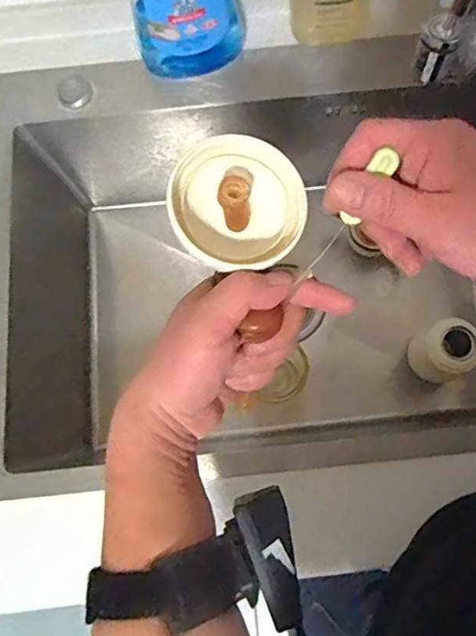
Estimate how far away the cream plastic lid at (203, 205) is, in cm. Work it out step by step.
Opposite edges: (166, 203), (307, 203)
Actual size ≈ 8.3 cm
Apparent size = 307 − 166 = 141 px
Focal length ≈ 540 px
Depth = focal length × actual size ÷ apparent size = 540 × 8.3 ÷ 141 = 31.8 cm
